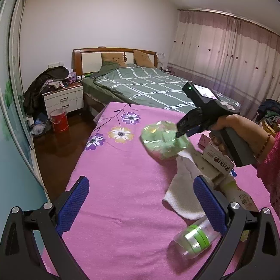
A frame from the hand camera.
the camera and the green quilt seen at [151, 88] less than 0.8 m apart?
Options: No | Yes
No
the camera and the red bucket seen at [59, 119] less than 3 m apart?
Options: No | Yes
Yes
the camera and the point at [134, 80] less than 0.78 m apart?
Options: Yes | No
No
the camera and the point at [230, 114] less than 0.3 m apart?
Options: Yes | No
Yes
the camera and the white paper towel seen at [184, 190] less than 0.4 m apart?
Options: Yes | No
Yes
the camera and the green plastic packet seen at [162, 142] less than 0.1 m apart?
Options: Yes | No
No
